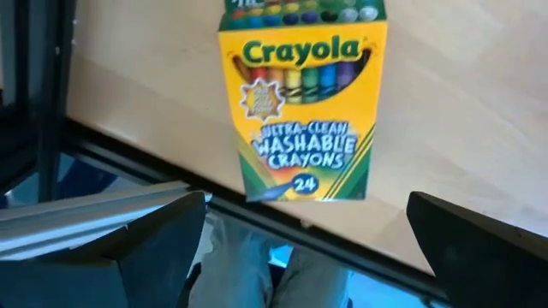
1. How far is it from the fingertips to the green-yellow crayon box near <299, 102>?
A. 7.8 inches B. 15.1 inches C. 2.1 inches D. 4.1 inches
C
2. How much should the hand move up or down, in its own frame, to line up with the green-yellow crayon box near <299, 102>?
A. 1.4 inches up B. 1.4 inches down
A
